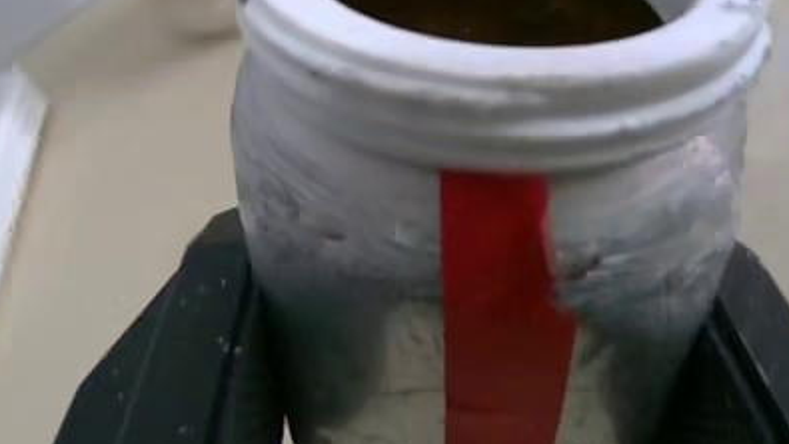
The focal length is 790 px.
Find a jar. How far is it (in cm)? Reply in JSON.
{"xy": [490, 229], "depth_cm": 5.7}
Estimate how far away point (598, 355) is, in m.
0.063
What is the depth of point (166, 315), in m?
0.067
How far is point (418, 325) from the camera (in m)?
0.061
